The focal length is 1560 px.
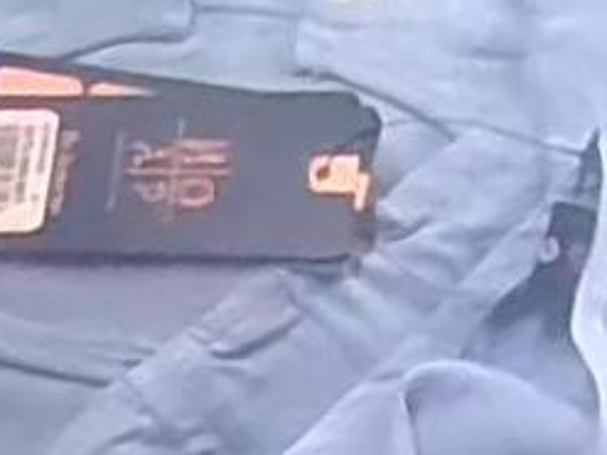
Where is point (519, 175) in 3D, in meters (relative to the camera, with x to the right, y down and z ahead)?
(0.055, -0.013, 0.409)

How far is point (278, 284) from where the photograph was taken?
39.6 centimetres

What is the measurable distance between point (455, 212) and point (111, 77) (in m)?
0.10

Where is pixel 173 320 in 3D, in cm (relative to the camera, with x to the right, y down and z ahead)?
(-3.4, 2.4, 39.9)

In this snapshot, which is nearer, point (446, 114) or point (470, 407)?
point (470, 407)

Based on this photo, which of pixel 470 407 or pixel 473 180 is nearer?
pixel 470 407

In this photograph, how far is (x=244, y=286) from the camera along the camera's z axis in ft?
1.30

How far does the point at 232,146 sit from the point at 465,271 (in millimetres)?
69

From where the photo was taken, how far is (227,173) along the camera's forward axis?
1.337 feet

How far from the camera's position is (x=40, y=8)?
1.436 ft

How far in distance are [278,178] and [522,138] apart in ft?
0.21

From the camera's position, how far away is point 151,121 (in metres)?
0.42

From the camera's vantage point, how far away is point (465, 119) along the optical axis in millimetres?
418

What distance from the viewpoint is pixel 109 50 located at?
1.399ft

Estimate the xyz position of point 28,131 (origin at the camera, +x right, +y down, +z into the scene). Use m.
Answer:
(-0.076, -0.026, 0.425)

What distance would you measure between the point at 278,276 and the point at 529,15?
0.326 ft

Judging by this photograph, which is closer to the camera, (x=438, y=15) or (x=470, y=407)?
(x=470, y=407)

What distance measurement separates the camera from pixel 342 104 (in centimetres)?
41.0

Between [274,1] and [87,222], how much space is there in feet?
0.25

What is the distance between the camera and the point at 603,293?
0.37 meters

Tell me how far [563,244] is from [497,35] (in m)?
0.07
